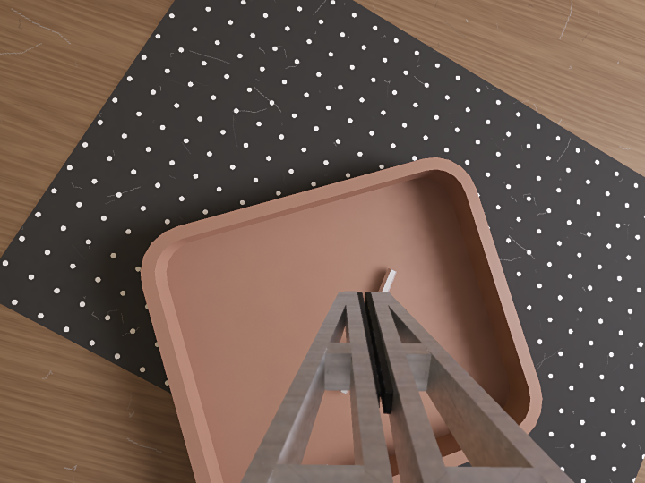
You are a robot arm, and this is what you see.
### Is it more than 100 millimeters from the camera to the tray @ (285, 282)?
yes

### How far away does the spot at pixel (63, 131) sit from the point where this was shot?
208 millimeters

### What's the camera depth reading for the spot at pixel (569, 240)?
234 millimeters

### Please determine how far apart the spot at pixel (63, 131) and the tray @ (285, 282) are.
151 millimeters

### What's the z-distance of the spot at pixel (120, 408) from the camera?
199 millimeters

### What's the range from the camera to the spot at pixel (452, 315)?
219 millimeters

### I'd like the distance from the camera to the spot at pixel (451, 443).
203 millimeters

